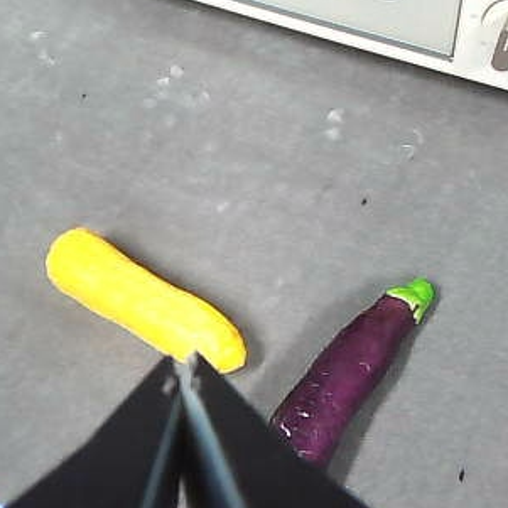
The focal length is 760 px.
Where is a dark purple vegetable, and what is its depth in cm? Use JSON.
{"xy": [314, 414], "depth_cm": 36.2}
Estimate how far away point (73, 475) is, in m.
0.09
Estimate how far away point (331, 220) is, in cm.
45.6
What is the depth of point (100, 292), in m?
0.42
